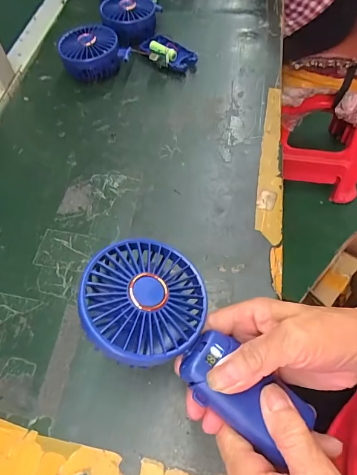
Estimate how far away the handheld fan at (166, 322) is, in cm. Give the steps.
Endpoints: (86, 266), (314, 420)
True span ≈ 19.7 cm
Span in the image = √((314 − 86)² + (420 − 266)²) = 275 px
Focal length ≈ 340 px
Distance from the camera = focal length × true span ÷ span in the image = 340 × 19.7 ÷ 275 = 24.4 cm
